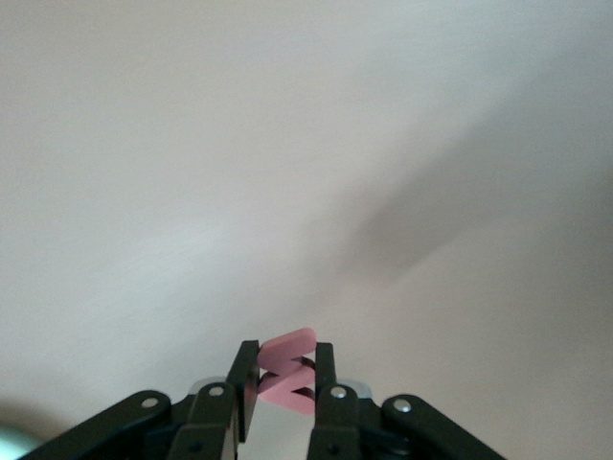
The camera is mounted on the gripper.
Length of the straight line joining point (x=570, y=219) and point (x=588, y=272), in cm?
~3.6 cm
depth from camera for point (x=457, y=146)
Measure in cm.
Somewhere near 21.8 cm.
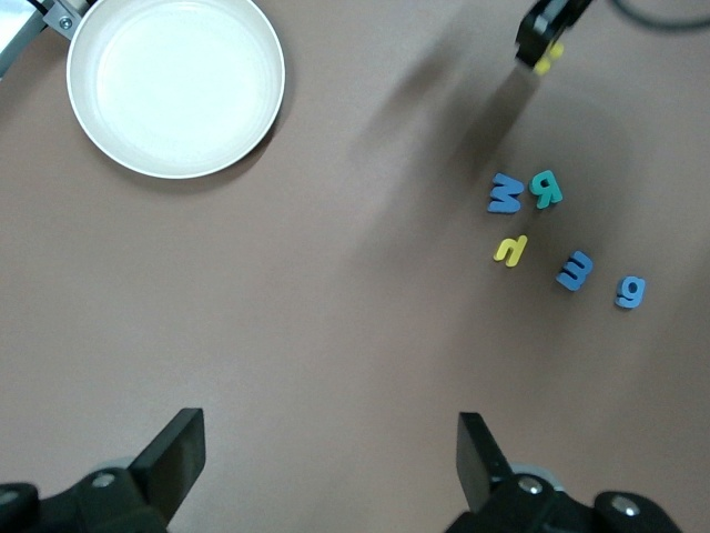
Length of the straight line joining point (x=467, y=496) and point (x=109, y=483), in cm?
~10.3 cm
depth from camera for point (x=11, y=279)
Measure in cm.
Somewhere near 40.3 cm.
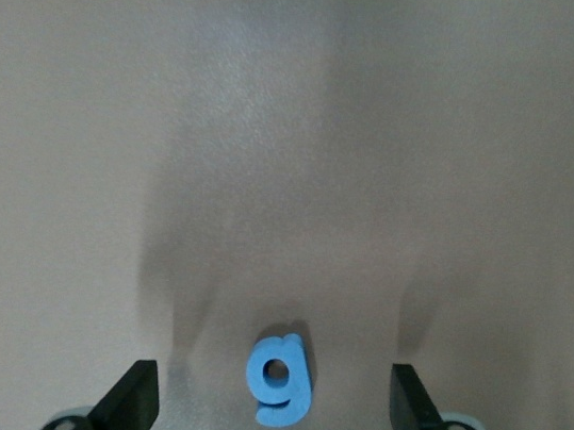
Length of the straight line joining point (x=200, y=163) and point (x=437, y=163), in cm?
~9.1 cm
depth from camera for point (x=187, y=316)
Measure in cm.
Somewhere near 16.3 cm.
